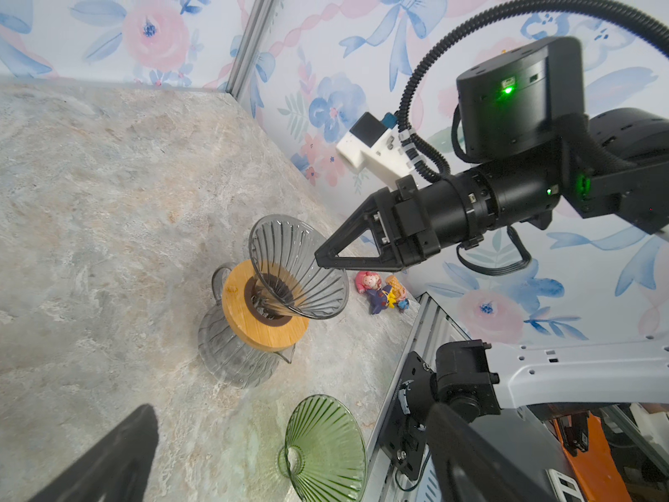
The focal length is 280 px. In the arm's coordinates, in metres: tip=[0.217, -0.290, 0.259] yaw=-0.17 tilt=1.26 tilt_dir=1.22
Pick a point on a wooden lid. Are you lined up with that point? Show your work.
Wooden lid: at (272, 339)
Spot straight below the gripper: (158, 493)
Offset right in the image ≈ 0.057 m
Offset up in the image ≈ 0.105 m
Image right, in the arm's axes = (cos(yaw), sin(yaw)) = (cos(-0.17), sin(-0.17)) = (0.986, -0.169)
Image up, in the arm's axes = (-sin(yaw), cos(yaw)) = (0.169, 0.986)
Move = offset right * image right + offset up * image up = 0.057 * (0.986, -0.169) + 0.105 * (0.169, 0.986) = (0.074, 0.094) m
New position = tip + move = (0.217, -0.290) + (0.074, 0.094) = (0.291, -0.196) m
Distance to move = sqrt(0.074^2 + 0.094^2) = 0.120 m
Lined up (within 0.02 m)? 0.120 >= 0.02, so no
